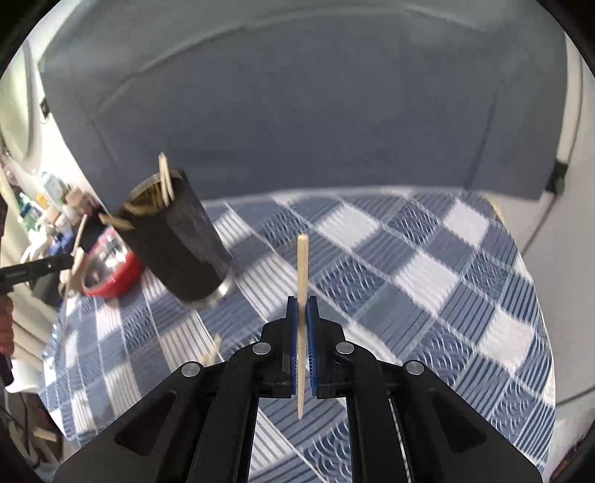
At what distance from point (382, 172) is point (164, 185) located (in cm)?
33.1

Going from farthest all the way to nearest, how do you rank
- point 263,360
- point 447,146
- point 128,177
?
point 128,177 → point 447,146 → point 263,360

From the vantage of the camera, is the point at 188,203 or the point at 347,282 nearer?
the point at 188,203

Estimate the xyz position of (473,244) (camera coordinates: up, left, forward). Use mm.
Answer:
(4, -272, 277)

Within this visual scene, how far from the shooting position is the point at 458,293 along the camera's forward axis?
0.783 ft

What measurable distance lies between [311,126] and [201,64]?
0.197m

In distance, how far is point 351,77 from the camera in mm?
239

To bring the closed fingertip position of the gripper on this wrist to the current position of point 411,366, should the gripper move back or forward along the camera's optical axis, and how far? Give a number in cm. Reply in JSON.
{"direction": "back", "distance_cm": 6.7}

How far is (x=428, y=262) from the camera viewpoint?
27.8 cm

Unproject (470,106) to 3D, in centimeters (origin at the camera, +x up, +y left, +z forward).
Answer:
(21.5, -26.4, 22.1)

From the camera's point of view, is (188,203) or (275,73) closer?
(188,203)

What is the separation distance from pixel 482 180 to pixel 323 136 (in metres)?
0.310

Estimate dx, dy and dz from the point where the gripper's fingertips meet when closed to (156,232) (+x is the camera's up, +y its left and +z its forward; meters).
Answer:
(0.051, 0.139, 0.066)

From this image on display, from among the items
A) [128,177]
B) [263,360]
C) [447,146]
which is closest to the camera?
[263,360]

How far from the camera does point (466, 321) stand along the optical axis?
0.212 m

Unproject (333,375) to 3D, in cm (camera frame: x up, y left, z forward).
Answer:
(-4.3, -1.2, 6.7)

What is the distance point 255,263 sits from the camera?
329mm

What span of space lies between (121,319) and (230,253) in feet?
0.783

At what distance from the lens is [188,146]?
0.349 metres

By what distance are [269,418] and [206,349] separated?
0.118 meters

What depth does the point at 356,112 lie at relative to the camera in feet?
0.917

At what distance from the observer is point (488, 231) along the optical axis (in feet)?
0.924

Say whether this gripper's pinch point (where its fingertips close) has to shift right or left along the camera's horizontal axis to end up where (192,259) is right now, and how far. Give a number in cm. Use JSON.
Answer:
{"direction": "left", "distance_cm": 11.8}

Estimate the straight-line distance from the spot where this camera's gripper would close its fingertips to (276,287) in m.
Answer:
0.172

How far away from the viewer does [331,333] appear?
3.53 inches

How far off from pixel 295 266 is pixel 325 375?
249 mm

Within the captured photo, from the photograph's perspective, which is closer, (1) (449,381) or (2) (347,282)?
(1) (449,381)
